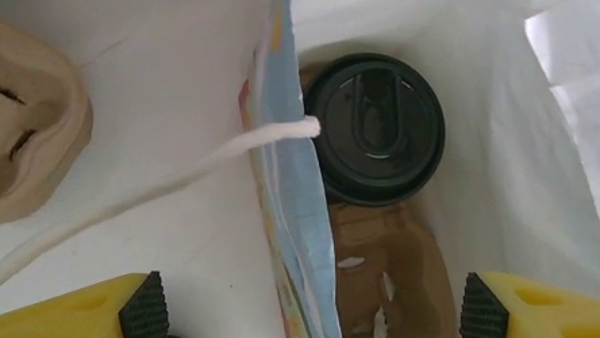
> Give the lateral move that would center the gripper on the brown cardboard carrier insert at (396, 296). (Unit: centimetres)
For the fingers to line up with the brown cardboard carrier insert at (396, 296), the hand should shift 6.3 cm right.
> How far in front of the tool tip does the brown cardboard carrier insert at (396, 296) sit along the tool axis, ignoring sideways offset? (Unit: centimetres)
Ignoring sideways offset, the brown cardboard carrier insert at (396, 296) is ahead of the fingertips along the gripper's axis by 21.0 cm.
